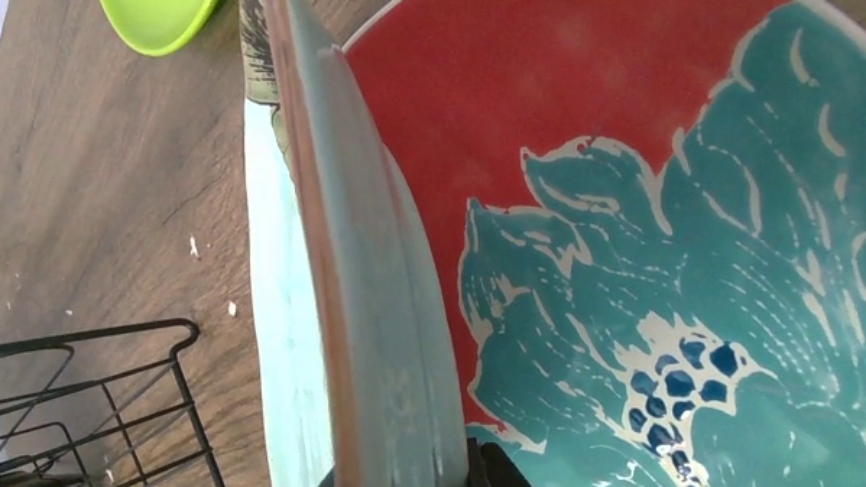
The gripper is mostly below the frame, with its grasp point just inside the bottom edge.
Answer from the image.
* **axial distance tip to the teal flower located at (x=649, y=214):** 2.5 inches
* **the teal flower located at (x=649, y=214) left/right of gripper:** Right
